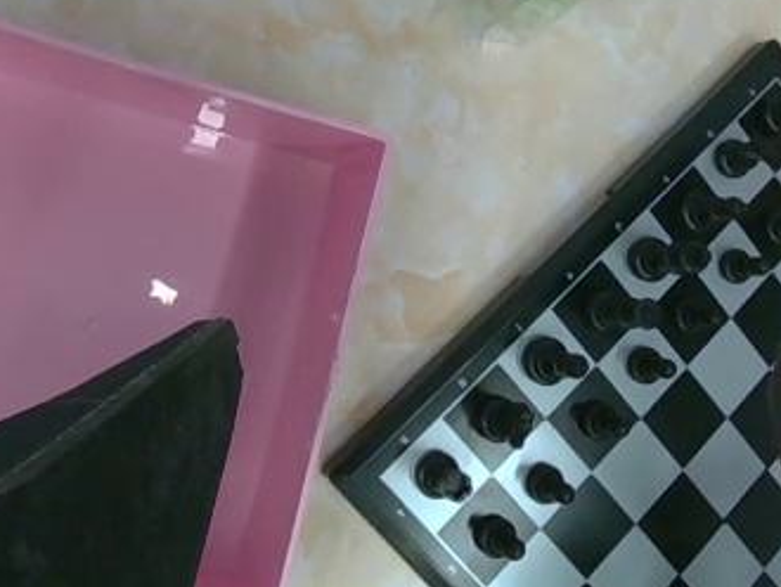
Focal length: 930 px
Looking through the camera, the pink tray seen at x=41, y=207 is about 32.2cm away.
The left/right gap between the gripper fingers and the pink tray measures 16.0cm left.
